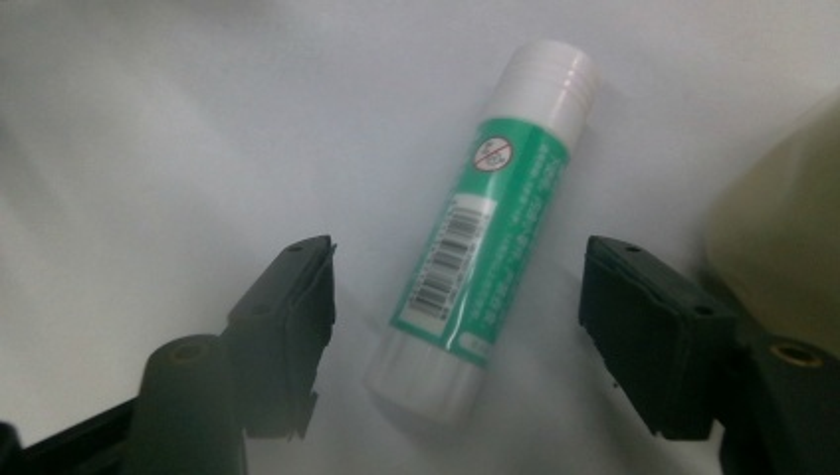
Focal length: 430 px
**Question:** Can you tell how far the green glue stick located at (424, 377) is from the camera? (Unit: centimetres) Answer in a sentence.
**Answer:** The green glue stick located at (424, 377) sits 9.0 cm from the camera.

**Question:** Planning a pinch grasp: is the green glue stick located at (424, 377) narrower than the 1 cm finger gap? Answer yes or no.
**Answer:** no

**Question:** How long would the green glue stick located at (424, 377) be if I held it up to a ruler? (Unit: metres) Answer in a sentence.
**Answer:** The physical length of the green glue stick located at (424, 377) comes to roughly 0.095 m.

